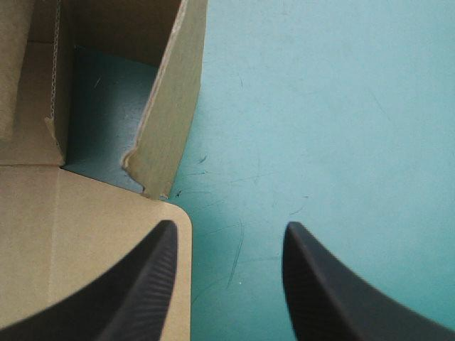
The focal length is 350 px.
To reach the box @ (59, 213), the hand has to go left.
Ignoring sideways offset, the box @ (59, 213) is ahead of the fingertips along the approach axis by 11.9 centimeters.
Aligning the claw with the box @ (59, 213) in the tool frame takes 12.2 centimeters to the left and 5.7 centimeters down.
